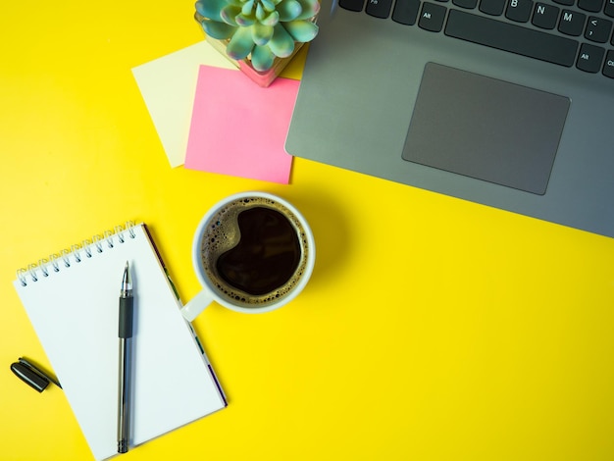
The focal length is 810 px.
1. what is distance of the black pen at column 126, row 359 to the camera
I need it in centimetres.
59.1
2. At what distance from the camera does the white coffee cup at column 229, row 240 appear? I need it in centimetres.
57.5
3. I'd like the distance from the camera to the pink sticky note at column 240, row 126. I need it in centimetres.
59.5
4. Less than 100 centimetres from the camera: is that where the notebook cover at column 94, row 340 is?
yes
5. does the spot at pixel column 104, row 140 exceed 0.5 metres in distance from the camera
yes
